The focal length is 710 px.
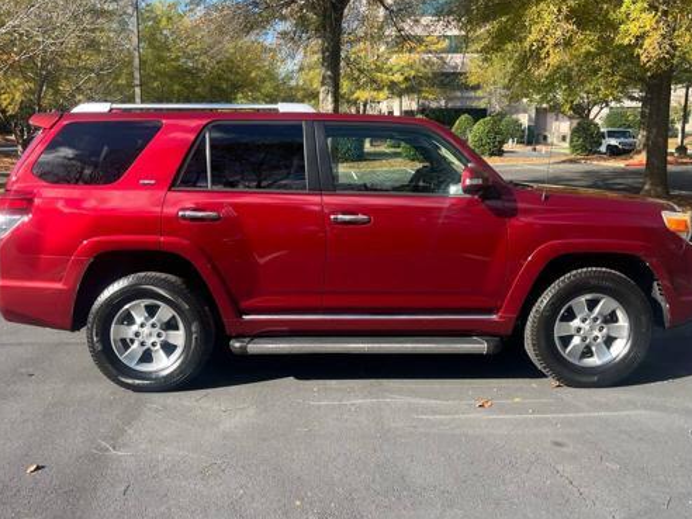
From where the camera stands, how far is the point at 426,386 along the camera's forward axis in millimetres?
4970

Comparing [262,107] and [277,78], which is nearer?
[262,107]

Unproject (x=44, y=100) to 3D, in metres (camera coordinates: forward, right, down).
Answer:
(34.78, -14.98, -7.89)

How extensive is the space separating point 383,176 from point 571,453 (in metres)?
2.13

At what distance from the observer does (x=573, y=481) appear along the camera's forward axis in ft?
11.9

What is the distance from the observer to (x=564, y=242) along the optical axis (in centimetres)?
473

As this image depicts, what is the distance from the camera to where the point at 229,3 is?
16615mm

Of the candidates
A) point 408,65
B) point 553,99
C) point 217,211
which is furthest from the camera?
point 408,65

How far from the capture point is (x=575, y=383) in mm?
4938

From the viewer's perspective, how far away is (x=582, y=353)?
16.3 ft

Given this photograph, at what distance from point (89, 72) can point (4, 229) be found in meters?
26.1

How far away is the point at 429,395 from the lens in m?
4.78

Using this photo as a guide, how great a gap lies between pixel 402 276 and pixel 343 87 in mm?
34448

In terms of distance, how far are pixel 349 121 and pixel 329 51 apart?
13386 millimetres

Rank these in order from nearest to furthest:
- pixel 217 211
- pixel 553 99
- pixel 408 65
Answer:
pixel 217 211 → pixel 553 99 → pixel 408 65

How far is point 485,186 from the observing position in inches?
181

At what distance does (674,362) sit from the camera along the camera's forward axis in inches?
220

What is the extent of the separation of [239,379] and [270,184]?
1.43 m

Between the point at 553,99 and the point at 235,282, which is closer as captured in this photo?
the point at 235,282

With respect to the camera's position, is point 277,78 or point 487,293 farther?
point 277,78

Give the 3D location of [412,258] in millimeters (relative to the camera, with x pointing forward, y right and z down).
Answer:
(4675, 438, -9)

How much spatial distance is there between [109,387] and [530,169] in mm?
26983

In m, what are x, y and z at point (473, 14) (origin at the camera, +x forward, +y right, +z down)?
(16.24, 2.89, -5.57)
